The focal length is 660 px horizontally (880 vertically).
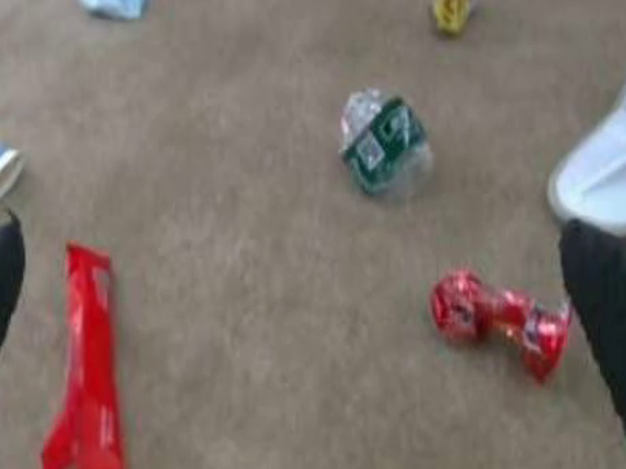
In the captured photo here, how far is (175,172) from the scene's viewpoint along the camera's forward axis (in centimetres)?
80.7

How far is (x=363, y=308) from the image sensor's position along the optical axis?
2.103ft

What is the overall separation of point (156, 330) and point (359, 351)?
0.664ft

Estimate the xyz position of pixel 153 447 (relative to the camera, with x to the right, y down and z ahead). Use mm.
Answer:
(-141, 140, 557)

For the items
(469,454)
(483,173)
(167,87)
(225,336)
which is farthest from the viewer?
(167,87)

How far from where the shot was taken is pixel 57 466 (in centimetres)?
51.3

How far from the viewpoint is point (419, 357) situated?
598mm

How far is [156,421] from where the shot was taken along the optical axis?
22.63 inches

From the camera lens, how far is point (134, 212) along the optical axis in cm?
76.7

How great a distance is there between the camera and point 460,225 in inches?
27.59

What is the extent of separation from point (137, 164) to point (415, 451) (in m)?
0.468

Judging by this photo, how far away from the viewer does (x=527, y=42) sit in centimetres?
91.7

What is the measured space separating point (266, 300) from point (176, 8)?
596mm

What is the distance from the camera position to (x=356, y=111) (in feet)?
2.546

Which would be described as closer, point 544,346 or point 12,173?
point 544,346

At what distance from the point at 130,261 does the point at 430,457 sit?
0.363 meters

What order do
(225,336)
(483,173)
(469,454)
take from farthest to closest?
(483,173)
(225,336)
(469,454)

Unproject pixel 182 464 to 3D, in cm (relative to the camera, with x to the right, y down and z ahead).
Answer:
(-11.3, 14.6, 54.5)

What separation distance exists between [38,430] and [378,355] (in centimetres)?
31.6

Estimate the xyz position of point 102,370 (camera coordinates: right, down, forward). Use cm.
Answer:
(-19.4, 9.3, 58.1)

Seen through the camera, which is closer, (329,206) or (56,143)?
(329,206)

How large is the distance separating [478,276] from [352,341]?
5.34 inches

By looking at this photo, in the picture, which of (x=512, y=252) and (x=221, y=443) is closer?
(x=221, y=443)
